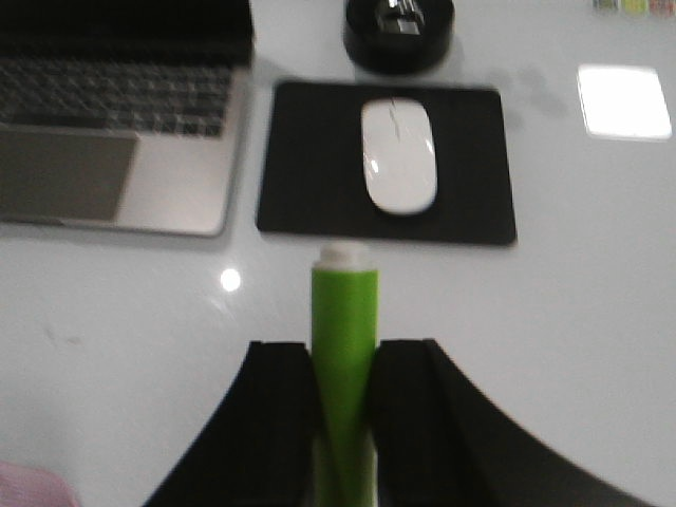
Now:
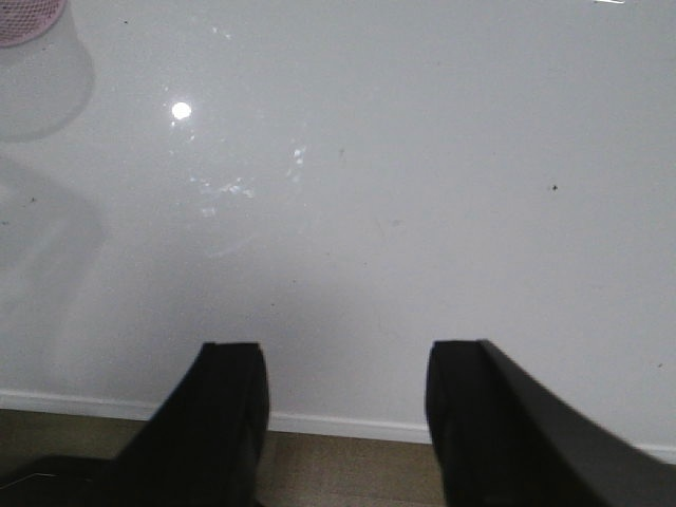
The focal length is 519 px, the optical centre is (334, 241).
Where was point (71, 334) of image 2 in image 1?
out of view
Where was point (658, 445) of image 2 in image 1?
out of view
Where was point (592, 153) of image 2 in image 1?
out of view
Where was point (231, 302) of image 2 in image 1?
out of view
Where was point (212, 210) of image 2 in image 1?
out of view
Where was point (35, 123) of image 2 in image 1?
out of view
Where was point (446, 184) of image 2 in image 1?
out of view
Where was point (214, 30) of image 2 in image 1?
out of view
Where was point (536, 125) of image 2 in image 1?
out of view
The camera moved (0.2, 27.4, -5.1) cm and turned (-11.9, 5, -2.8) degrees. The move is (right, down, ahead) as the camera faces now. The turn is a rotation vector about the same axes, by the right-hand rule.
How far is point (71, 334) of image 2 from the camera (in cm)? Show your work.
In image 1: out of view, so can't triangulate
Depth ≈ 30.7 cm
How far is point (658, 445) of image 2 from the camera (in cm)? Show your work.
In image 1: out of view, so can't triangulate
Depth ≈ 31.5 cm
